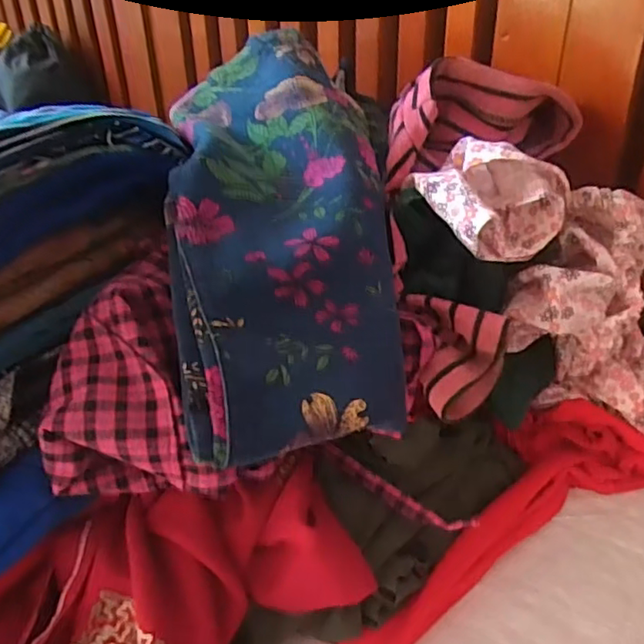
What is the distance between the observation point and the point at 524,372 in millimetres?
417

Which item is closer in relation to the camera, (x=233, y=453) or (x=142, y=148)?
(x=233, y=453)

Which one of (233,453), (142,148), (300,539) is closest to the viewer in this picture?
(233,453)

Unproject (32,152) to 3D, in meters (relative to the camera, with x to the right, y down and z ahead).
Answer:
(-0.156, -0.091, 0.334)

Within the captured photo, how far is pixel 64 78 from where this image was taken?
76.3cm

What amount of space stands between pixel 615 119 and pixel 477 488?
281mm

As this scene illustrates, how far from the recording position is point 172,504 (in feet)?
1.187

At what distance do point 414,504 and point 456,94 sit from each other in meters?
0.265

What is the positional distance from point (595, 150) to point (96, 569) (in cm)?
44.1

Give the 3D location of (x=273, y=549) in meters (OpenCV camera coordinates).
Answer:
(-0.029, 0.134, 0.364)

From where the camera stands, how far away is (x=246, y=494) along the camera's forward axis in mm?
360

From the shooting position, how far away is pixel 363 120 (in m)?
0.423

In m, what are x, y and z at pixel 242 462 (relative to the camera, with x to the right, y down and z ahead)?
(-0.035, 0.062, 0.274)

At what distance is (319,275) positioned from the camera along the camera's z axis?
325 millimetres

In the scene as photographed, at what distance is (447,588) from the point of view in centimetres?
39.6

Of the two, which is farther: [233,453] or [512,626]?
[512,626]

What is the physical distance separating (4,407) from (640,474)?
42.9cm

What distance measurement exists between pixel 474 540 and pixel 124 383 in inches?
9.83

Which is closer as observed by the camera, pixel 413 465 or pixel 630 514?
pixel 413 465

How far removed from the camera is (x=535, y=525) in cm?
44.0

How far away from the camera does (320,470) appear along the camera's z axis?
0.377 metres

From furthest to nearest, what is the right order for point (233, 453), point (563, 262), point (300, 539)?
point (563, 262) → point (300, 539) → point (233, 453)

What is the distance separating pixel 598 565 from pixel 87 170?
1.363 feet
